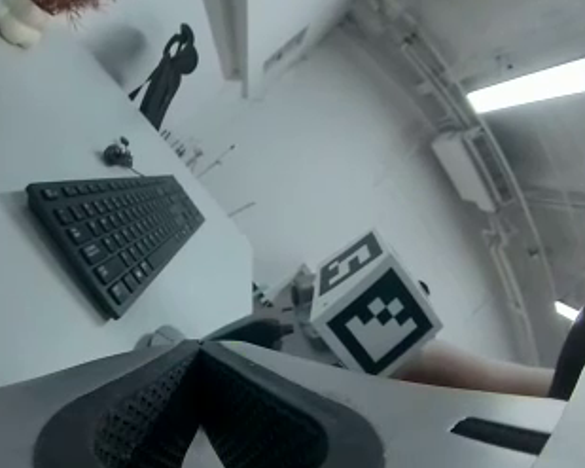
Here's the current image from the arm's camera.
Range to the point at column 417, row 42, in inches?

Approx. 105 inches.

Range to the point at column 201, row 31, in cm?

Approx. 137 centimetres.

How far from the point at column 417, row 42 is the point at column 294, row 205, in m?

Approx. 2.24 metres.

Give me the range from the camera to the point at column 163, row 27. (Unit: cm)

Approx. 107 centimetres.

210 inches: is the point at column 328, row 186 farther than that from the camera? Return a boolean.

False

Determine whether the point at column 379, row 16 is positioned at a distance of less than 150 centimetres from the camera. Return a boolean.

False

